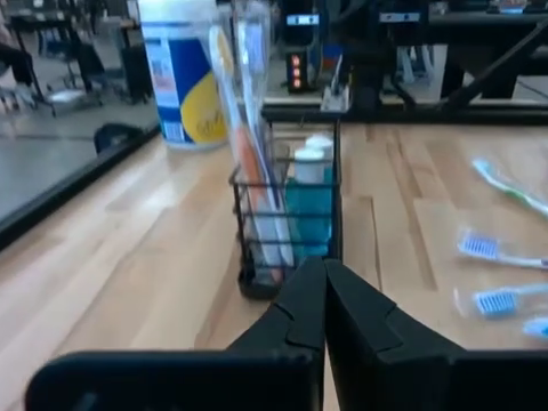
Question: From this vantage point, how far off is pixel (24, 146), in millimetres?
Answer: Maybe 3259mm.

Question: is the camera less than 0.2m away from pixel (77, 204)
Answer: nope

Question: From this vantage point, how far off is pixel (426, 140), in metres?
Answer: Roughly 0.578m.

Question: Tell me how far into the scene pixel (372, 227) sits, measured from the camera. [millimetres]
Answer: Its depth is about 373mm.

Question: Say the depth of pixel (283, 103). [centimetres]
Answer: Roughly 74.5cm.

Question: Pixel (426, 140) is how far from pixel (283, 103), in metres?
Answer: The distance is about 0.297m.

